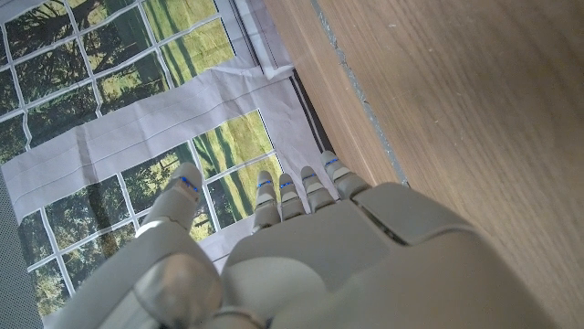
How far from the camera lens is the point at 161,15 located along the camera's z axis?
57.0 centimetres

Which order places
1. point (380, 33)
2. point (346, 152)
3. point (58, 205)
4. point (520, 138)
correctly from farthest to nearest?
point (58, 205)
point (346, 152)
point (380, 33)
point (520, 138)

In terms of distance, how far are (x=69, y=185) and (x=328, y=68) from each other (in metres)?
0.665

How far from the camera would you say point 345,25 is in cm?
23.6

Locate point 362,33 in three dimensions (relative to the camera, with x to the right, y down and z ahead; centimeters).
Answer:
(7.8, -12.9, 21.2)

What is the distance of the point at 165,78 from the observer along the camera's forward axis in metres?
0.559

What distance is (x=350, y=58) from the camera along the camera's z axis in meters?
0.255

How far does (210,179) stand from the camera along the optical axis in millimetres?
508

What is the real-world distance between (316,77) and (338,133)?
115 mm

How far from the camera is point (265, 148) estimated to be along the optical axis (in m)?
0.524

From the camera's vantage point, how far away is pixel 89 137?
1.742ft

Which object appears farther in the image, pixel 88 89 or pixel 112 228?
pixel 88 89

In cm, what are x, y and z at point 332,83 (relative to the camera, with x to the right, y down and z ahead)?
(7.7, -13.3, 34.7)

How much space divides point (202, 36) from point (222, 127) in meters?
0.250

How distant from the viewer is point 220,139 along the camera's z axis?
20.53 inches

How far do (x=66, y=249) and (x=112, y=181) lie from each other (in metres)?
0.178

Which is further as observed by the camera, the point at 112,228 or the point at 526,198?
the point at 112,228

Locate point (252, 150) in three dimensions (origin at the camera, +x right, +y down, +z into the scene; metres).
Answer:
(-0.089, -0.044, 0.520)

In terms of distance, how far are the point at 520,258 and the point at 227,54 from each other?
0.627 metres

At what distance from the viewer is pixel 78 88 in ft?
1.842

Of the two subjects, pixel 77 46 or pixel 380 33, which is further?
pixel 77 46

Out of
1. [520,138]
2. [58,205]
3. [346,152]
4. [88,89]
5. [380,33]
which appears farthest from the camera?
[88,89]

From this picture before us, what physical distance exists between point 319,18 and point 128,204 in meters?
0.573
